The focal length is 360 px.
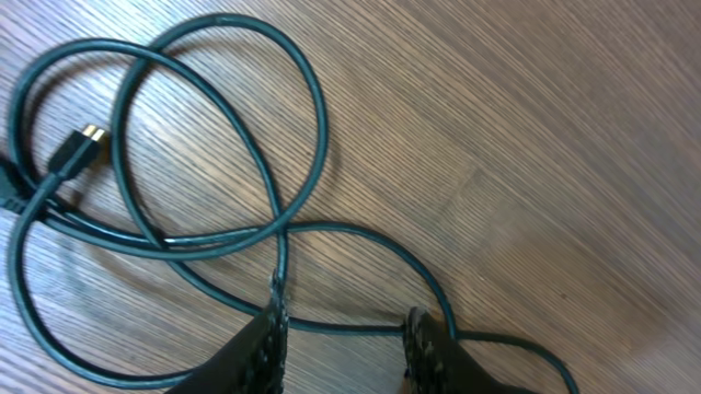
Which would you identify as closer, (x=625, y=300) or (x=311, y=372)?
(x=311, y=372)

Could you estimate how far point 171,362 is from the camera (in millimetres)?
189

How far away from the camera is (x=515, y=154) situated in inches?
8.64

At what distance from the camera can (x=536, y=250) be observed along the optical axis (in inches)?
9.06

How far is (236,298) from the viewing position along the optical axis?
0.624 feet

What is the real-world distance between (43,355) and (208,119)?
0.143 m

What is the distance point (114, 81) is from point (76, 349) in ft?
0.445

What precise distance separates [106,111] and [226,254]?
90mm

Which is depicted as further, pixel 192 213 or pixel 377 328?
pixel 377 328

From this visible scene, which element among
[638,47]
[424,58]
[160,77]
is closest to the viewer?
[160,77]

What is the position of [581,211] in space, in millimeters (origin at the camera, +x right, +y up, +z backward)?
(153, -9, -235)

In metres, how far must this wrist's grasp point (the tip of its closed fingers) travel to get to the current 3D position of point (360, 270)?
0.111

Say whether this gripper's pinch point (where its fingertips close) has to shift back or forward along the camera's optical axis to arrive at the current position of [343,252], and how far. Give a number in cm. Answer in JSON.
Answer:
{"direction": "forward", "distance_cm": 10.7}

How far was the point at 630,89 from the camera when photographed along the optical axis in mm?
233

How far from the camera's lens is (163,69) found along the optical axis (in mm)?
173

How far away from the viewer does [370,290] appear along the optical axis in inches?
8.21

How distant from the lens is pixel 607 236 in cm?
24.1

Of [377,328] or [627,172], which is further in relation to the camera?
[627,172]

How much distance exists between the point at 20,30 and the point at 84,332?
14.6 centimetres

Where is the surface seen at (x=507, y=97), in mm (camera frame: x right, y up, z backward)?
(95, 61, -214)

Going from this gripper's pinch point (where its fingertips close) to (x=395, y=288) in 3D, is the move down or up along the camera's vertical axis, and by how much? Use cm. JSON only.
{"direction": "down", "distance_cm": 2.0}

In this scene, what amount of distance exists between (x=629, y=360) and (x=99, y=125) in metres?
0.371

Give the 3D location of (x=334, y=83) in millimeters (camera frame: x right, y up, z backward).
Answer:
(-9, 62, -191)

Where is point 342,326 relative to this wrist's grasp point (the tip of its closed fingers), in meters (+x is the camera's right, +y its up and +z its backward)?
(-0.004, -0.040, -0.109)

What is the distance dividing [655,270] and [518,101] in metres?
0.167

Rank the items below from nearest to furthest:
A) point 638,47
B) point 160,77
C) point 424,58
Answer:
point 160,77 < point 424,58 < point 638,47

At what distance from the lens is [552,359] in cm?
24.1
